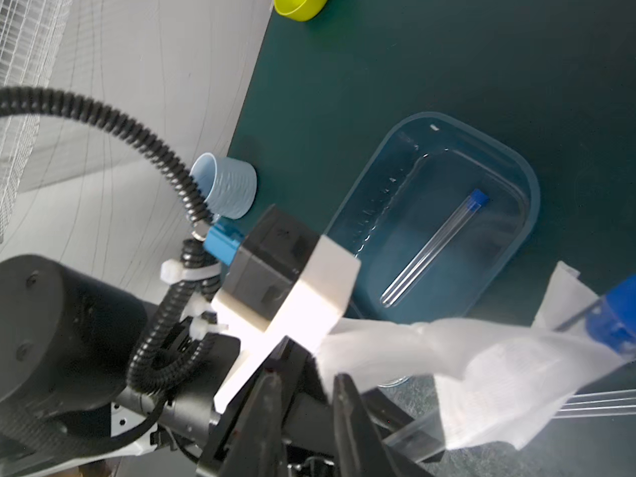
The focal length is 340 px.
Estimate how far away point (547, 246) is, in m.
0.307
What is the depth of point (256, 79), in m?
0.685
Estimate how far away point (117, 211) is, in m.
0.626
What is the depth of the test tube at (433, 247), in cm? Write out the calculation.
True span ≈ 15.9 cm
Endpoints: (382, 305), (483, 192)
Apparent span = √((483 − 382)² + (305 − 192)²) = 152 px
Depth = focal length × true span ÷ apparent span = 340 × 15.9 ÷ 152 = 35.6 cm
